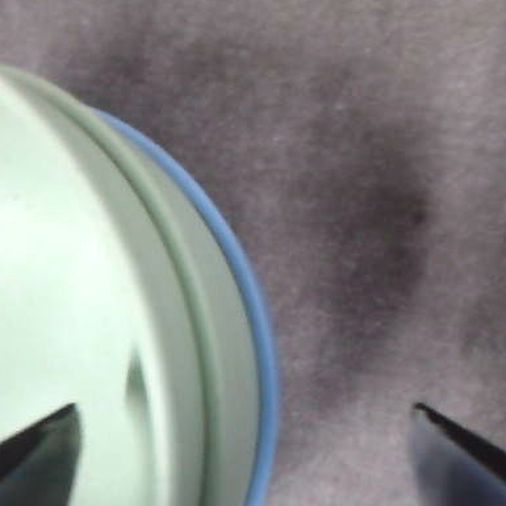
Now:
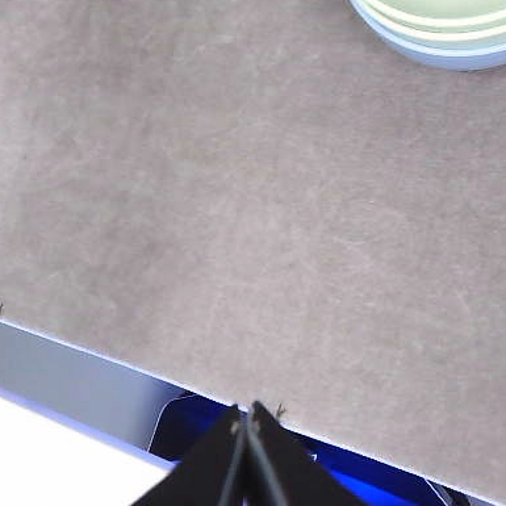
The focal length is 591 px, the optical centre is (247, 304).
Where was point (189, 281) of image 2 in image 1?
out of view
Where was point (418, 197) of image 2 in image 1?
out of view
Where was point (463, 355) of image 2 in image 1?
out of view
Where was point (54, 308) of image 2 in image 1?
out of view
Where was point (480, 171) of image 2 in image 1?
out of view
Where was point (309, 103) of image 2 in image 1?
[312, 427]
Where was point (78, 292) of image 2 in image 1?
out of view
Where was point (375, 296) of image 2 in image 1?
out of view
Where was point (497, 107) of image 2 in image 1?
out of view
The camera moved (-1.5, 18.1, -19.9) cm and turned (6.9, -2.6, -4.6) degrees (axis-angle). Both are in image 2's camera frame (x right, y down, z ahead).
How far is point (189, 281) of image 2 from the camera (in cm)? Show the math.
Match in image 1: out of view, so can't triangulate
Estimated depth ≈ 37.6 cm
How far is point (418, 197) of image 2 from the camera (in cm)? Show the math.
Match in image 1: out of view, so can't triangulate
Estimated depth ≈ 33.3 cm
